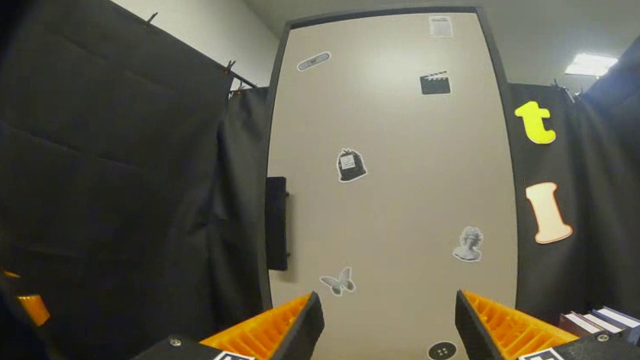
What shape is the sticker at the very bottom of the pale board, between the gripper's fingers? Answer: Round, like a button
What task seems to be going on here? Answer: The gripper seems to be facing a pale board with stickers on it, but the exact task isn't clear.
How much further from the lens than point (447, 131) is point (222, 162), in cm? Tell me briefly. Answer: Approximately 94.4 cm.
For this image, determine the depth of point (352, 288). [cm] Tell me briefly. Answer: 36.3 cm or so.
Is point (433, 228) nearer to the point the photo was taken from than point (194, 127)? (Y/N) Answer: Y
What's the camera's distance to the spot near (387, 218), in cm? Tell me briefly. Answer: Depth: 36.1 cm.
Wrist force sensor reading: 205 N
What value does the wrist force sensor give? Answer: 205 N
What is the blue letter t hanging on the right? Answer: The letter t is yellow, not blue.
